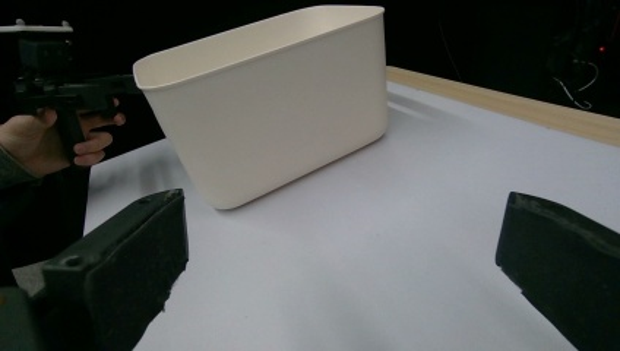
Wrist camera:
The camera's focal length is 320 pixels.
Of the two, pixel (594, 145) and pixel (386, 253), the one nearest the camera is pixel (386, 253).
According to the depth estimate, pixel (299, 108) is 12.3 inches from the camera.
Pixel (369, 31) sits 12.3 inches from the camera.
